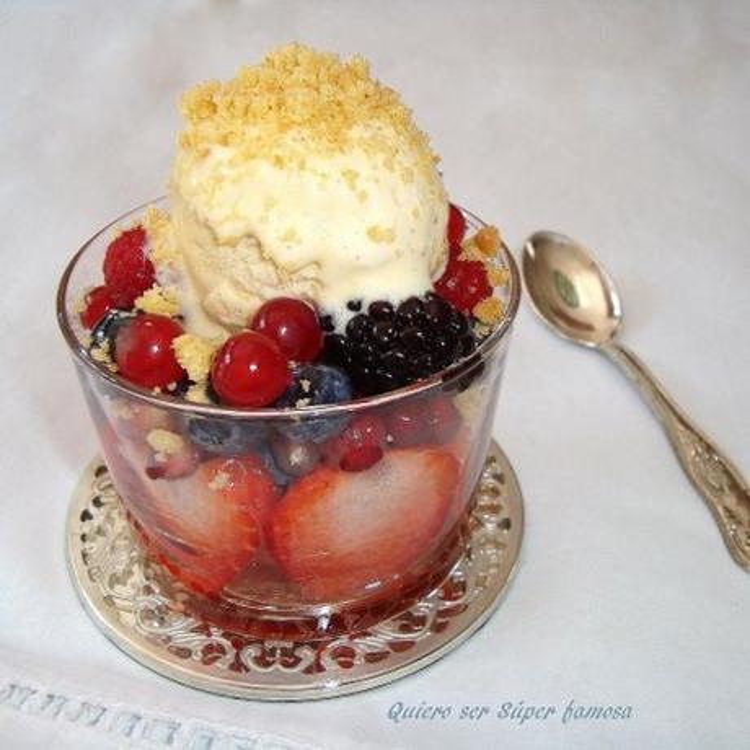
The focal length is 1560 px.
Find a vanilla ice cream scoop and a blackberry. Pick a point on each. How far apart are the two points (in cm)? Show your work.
Vanilla ice cream scoop: pixel (304, 193), depth ~ 29.8 cm
Blackberry: pixel (398, 343), depth ~ 28.8 cm
Gap across the image ~ 3.4 cm
Depth gap = 29.8 - 28.8 = 1.0 cm
Total distance = sqrt(gap across the image**2 + depth gap**2) = sqrt(3.4**2 + 1.0**2) = 3.5 cm
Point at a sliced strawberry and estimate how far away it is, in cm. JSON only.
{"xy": [362, 522], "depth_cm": 29.6}
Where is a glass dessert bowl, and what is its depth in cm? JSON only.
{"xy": [295, 478], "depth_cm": 28.6}
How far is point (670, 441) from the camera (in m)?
0.370
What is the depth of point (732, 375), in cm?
39.2
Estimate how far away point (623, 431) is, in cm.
37.6
